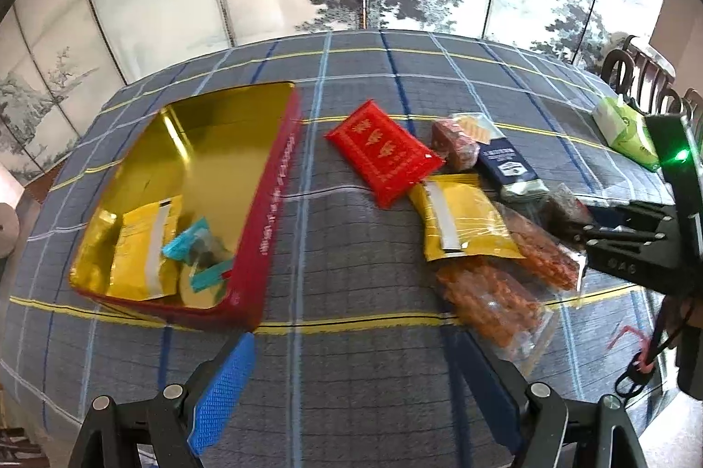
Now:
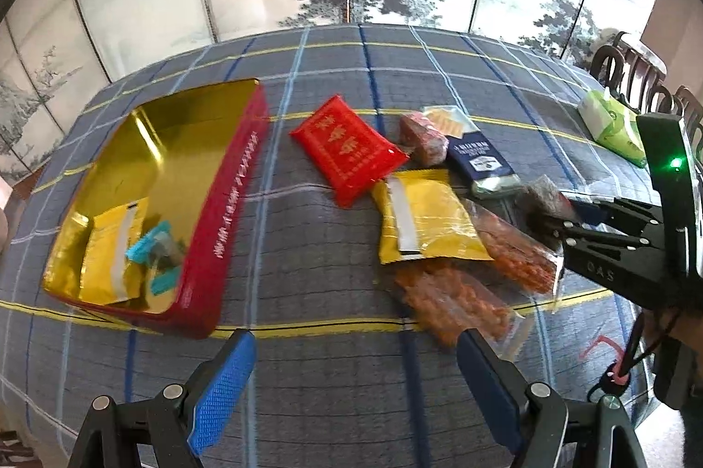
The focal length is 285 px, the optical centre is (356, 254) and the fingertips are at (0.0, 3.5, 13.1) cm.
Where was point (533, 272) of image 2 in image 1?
[558, 270]
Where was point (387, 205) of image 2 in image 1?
[428, 206]
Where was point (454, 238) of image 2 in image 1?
[490, 238]
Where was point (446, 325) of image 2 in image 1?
[485, 319]
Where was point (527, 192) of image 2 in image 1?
[548, 200]
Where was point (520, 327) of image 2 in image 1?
[550, 321]
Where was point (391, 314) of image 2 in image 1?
[434, 309]
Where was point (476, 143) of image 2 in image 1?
[503, 149]
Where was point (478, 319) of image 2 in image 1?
[514, 313]
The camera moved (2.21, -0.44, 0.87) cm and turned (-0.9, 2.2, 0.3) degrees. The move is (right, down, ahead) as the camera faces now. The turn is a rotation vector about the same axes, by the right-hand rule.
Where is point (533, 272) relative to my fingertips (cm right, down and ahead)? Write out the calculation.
Match in image 1: (558, 270)
Lens distortion: too large to triangulate
Depth by eye ≈ 17.5 cm
Right of the camera ≈ 12.6 cm
Down from the camera ≈ 1.2 cm
From the fingertips = (right, down, depth) − fingertips = (12.6, 1.2, 17.5) − (0.0, 3.5, 13.1) = (12.6, -2.3, 4.4) cm
Is that point where the fingertips would close? no
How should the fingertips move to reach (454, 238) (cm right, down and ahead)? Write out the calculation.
Match in image 1: (490, 238)
Lens distortion: too large to triangulate
Depth by eye ≈ 17.4 cm
Right of the camera ≈ 6.2 cm
Down from the camera ≈ -1.0 cm
From the fingertips = (right, down, depth) − fingertips = (6.2, -1.0, 17.4) − (0.0, 3.5, 13.1) = (6.2, -4.5, 4.3) cm
Is that point where the fingertips would close? no
